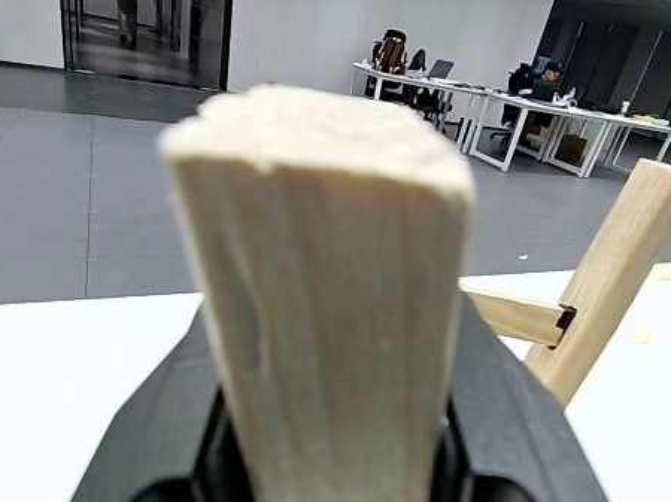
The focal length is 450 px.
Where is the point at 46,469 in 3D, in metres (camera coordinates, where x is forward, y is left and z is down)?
(0.276, 0.170, 0.130)

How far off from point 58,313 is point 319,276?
430 mm

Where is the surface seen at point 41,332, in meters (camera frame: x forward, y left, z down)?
(0.381, 0.236, 0.067)

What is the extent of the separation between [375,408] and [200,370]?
1.03 inches

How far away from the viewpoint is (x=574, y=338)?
19.9cm

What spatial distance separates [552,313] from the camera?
0.20m

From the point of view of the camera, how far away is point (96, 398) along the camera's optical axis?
33.1cm

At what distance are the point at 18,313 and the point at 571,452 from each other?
1.485 feet

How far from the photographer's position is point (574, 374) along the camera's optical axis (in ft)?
0.67

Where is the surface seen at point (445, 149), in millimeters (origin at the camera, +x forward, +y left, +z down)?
(54, -13, -12)

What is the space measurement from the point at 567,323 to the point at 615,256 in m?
0.04

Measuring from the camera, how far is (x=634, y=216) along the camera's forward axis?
0.606 feet

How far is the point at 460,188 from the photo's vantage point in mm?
46

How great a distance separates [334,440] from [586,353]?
0.609 ft

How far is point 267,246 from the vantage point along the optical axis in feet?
0.16

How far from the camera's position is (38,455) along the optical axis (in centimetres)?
28.4

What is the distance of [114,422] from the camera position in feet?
0.20
